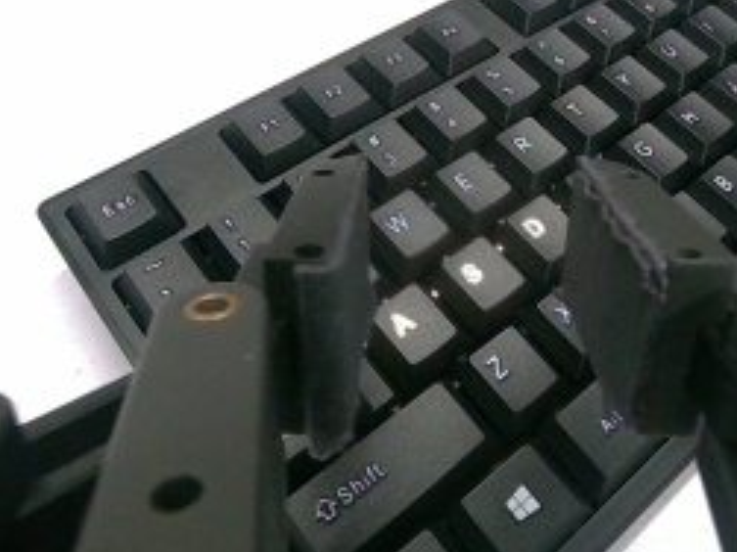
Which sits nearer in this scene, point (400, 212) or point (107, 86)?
point (400, 212)

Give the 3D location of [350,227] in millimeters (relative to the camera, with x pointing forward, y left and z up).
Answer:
(87, 2, 7)

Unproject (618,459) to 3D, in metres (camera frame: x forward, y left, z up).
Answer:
(0.115, -0.046, -0.034)

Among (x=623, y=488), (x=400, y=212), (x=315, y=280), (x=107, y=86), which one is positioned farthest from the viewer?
(x=107, y=86)

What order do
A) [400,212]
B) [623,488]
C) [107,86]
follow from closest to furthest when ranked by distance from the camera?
[623,488] → [400,212] → [107,86]

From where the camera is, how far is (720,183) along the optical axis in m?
0.145

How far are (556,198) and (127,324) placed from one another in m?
0.096

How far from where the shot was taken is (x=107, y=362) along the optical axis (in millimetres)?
144

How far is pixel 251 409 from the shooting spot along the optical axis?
2.42 inches

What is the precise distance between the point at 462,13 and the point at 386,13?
0.120ft

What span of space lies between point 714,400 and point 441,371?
0.060 metres

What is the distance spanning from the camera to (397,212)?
0.455ft

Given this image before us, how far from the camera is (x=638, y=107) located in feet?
0.512

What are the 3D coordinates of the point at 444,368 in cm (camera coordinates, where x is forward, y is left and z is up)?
(12.7, -1.6, -1.8)

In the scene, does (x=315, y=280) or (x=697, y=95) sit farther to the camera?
(x=697, y=95)

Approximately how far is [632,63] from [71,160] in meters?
0.149

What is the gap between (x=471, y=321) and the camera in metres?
0.130

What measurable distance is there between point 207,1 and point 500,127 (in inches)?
4.28

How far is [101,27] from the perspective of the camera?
198mm

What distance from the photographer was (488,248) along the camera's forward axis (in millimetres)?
135

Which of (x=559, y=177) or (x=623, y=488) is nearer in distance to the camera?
(x=623, y=488)

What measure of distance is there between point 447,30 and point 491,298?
80 mm

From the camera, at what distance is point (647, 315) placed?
7.7cm
